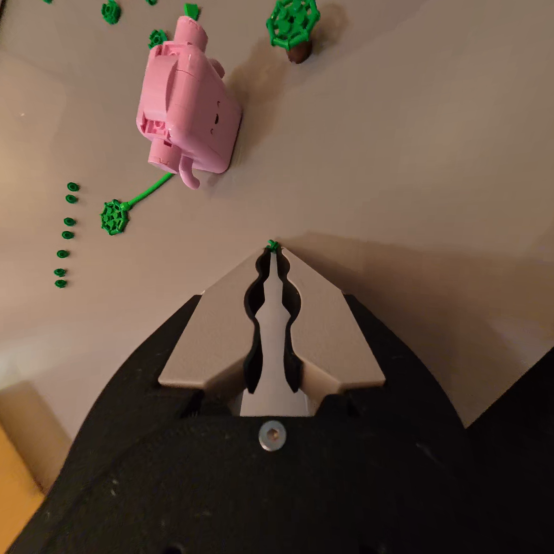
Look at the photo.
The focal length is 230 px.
distance from camera to pixel (106,70): 0.198 m.
farther from viewpoint the grey table at pixel (389,155) vs pixel (244,230): Pixel (244,230).
pixel (144,124) camera distance: 0.126 m.
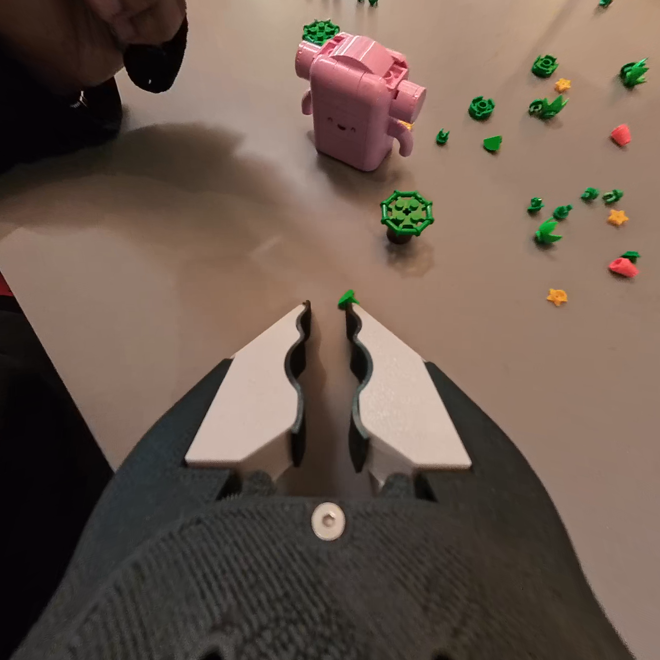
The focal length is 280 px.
distance from camera to the dark stem at pixel (398,238): 0.162 m.
farther from viewpoint pixel (658,646) vs pixel (327,33): Pixel (327,33).
pixel (399,46) camera distance: 0.214 m.
